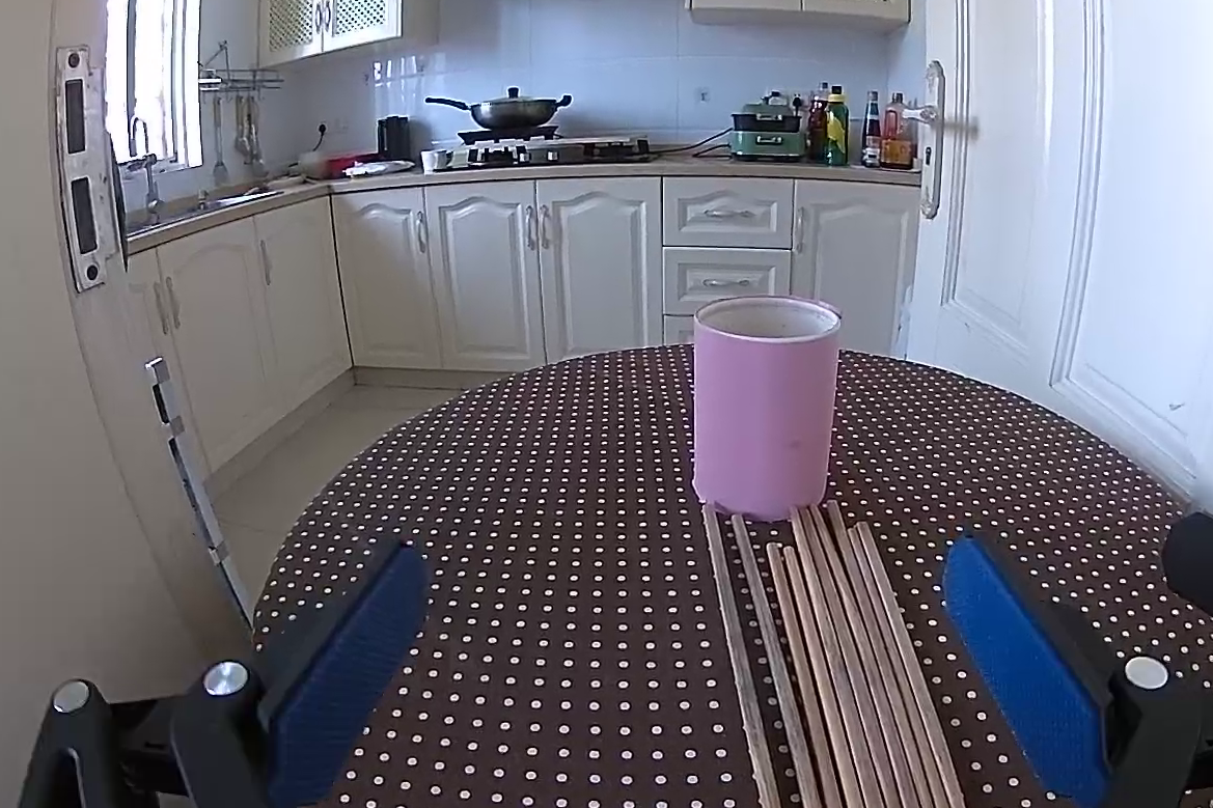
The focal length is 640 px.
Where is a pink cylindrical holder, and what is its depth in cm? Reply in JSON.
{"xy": [766, 355], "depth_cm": 28.6}
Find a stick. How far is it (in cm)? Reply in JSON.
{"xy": [714, 542], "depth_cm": 29.8}
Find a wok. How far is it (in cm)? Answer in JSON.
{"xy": [518, 111], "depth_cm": 186.5}
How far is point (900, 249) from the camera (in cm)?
171.8
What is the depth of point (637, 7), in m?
1.92
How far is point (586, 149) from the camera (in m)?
1.85
